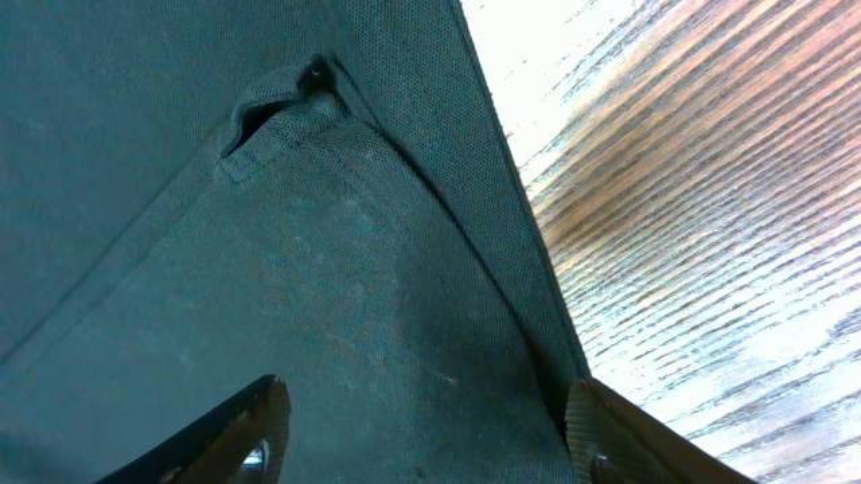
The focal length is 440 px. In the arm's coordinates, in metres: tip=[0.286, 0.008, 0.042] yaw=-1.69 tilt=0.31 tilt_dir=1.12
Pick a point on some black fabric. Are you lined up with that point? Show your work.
Black fabric: pixel (297, 241)
Spot straight below the gripper: (472, 301)
Offset right in the image ≈ -0.065 m
Offset up in the image ≈ 0.013 m
Image right, in the arm's axes = (cos(yaw), sin(yaw)) = (cos(-1.69), sin(-1.69)) = (-0.119, -0.993)
Image up, in the arm's axes = (-sin(yaw), cos(yaw)) = (0.993, -0.119)
Move = offset right × image right + offset up × image up = -0.065 × (-0.119, -0.993) + 0.013 × (0.993, -0.119) = (0.021, 0.063) m
Target = tip + move = (0.286, 0.008) + (0.021, 0.063) = (0.307, 0.071) m
Length of the move = √(0.021² + 0.063²) = 0.066 m
Lined up (within 0.02 m)? 0.066 ≥ 0.02, so no
